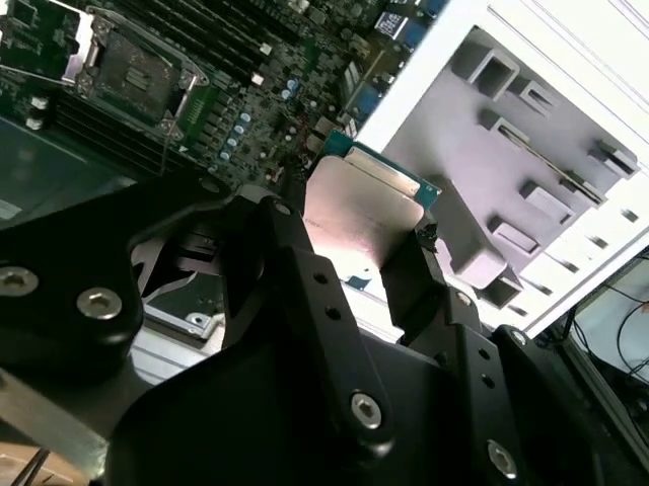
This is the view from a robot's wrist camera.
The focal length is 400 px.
Do you think the spot at pixel (190, 209) or the spot at pixel (259, 183) is closer to the camera?
=> The spot at pixel (190, 209).
Not the pixel distance, the real one: how far is the spot at pixel (313, 319) from the spot at pixel (630, 358) (millimeters)? A rough figure will do.
=> Roughly 1960 millimetres.
How far from the camera would you say the spot at pixel (630, 358) is (millimeters)? A rough figure will do.
=> Roughly 1554 millimetres.
What depth would a depth sensor at the camera report for the spot at pixel (630, 393) (millimeters)? A rough figure will do.
=> Roughly 1739 millimetres.
Along the viewing direction, how far away is the spot at pixel (434, 194) (millimeters)? A rough figure will do.
=> Roughly 144 millimetres.
In this picture, how far from the camera is the spot at pixel (313, 319) (millimeters)? A rough figure will do.
=> Roughly 74 millimetres.
What's the z-distance of the spot at pixel (202, 325) from the camera (millimeters)? A rough figure will do.
=> Roughly 281 millimetres.
Estimate, in the real 3D scene, the distance from the spot at pixel (259, 183) to the spot at pixel (190, 209). (in millimeters) A rough figure will do.
=> Roughly 296 millimetres.
